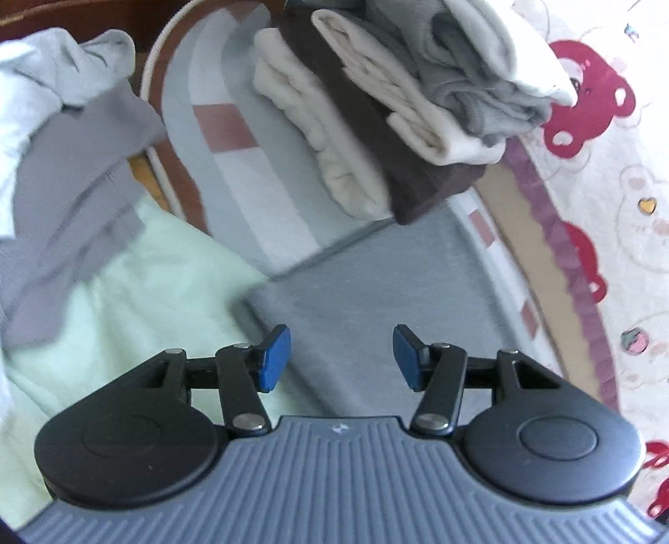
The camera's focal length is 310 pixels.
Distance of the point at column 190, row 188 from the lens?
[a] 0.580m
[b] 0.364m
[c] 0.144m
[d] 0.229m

d

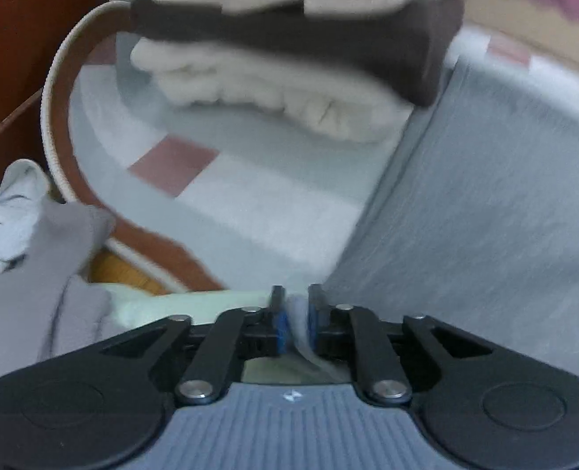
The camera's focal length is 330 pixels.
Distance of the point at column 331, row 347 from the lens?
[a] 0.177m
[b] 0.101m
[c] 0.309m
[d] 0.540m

b

